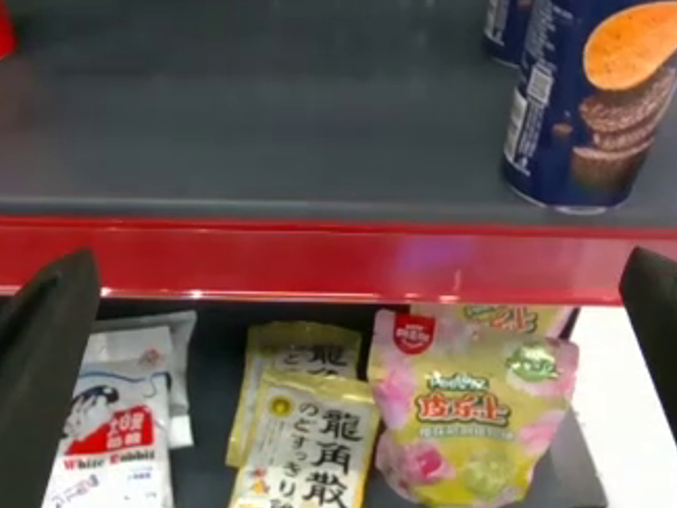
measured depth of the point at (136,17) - 0.514 m
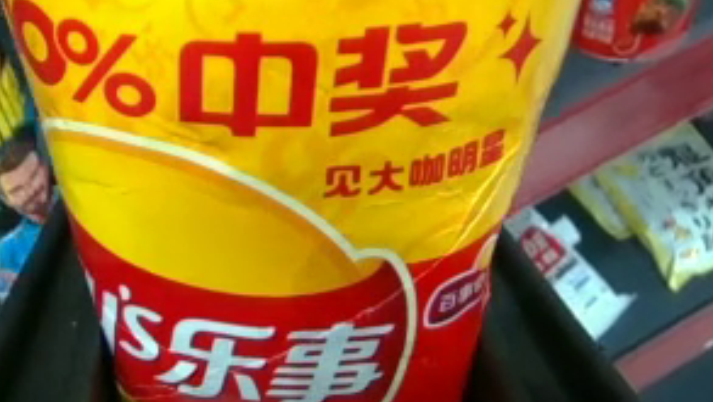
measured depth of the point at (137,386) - 0.090 m
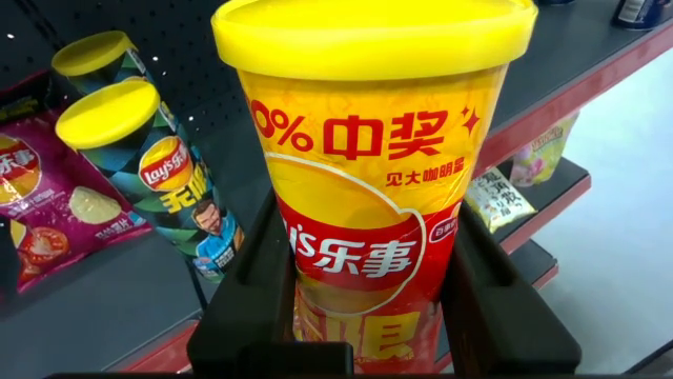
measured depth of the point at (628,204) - 1.397 m
